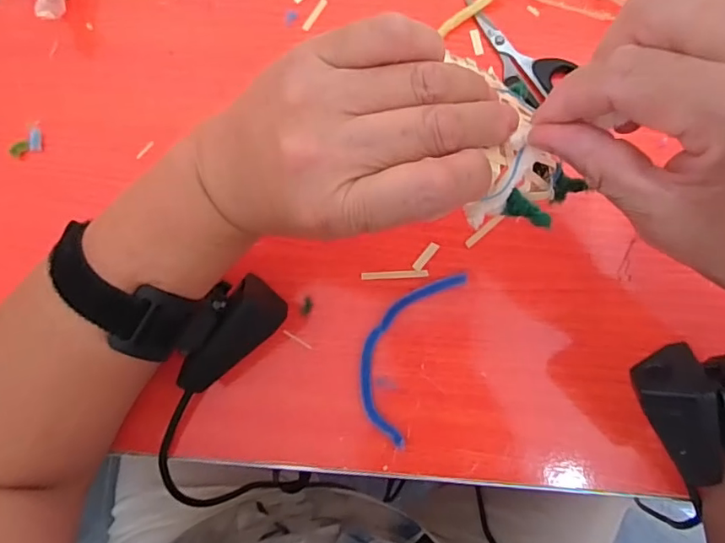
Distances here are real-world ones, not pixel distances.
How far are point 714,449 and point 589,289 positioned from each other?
0.113 metres

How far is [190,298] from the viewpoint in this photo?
266 millimetres

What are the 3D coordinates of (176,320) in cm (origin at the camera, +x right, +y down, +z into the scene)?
(-9.0, 2.4, 26.6)

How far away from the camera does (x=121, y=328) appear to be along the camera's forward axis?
251mm

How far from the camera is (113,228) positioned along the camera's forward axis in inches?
9.74

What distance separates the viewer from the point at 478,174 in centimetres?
18.5

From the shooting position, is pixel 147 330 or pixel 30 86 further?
pixel 30 86

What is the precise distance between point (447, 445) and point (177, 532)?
32.0cm

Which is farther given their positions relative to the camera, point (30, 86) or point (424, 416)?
point (30, 86)

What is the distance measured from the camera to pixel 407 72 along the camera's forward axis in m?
0.187

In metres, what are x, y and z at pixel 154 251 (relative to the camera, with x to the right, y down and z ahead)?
(-0.092, -0.009, 0.241)

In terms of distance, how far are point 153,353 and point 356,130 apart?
0.154 m

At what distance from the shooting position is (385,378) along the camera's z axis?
32.8 centimetres

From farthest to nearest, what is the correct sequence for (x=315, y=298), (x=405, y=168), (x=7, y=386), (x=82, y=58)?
(x=82, y=58), (x=315, y=298), (x=7, y=386), (x=405, y=168)

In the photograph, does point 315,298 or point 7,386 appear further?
point 315,298

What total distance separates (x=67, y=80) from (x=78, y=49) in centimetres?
2.5

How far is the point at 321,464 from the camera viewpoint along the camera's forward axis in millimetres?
327

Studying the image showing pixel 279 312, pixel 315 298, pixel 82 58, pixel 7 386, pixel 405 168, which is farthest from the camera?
pixel 82 58

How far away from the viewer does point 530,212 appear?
0.220 m

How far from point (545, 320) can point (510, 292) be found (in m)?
0.027

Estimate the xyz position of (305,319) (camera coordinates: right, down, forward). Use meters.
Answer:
(-0.036, 0.030, 0.339)

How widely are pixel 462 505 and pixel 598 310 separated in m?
0.287

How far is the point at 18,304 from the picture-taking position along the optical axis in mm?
257
